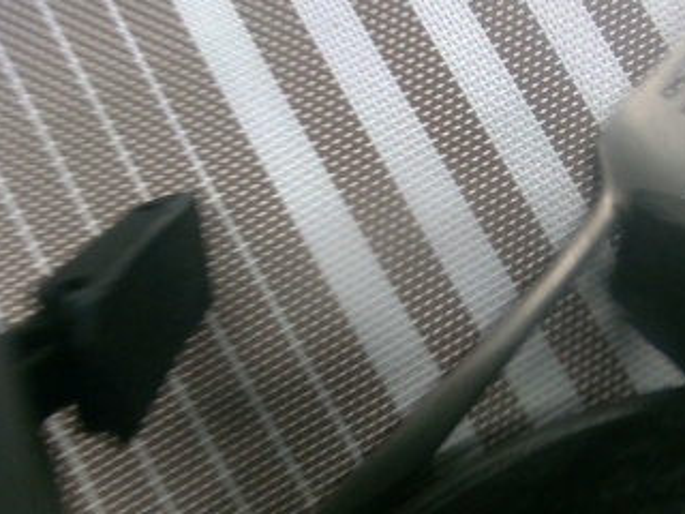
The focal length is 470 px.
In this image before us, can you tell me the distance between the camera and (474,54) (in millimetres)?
97

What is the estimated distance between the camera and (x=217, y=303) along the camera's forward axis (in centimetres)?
9.7

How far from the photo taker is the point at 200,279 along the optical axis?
89mm

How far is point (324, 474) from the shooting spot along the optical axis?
9.4 centimetres

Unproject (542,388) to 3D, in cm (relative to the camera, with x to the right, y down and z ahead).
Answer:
(4.1, 2.7, 9.1)

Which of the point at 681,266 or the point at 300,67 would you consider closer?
the point at 681,266

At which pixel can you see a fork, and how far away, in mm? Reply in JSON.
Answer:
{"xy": [525, 311], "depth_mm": 91}

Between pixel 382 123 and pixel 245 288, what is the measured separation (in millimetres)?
45

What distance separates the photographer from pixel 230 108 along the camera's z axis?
0.100 meters

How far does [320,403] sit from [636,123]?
0.292 feet

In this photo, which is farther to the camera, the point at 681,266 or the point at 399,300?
the point at 399,300

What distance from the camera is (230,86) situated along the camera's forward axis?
0.100 m

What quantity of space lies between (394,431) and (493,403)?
0.065 ft

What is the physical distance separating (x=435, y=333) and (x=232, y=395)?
0.142 feet

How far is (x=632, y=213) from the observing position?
7.6cm

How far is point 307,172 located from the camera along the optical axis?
9.8 centimetres

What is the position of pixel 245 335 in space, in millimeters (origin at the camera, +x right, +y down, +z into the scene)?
(-20, 16, 97)
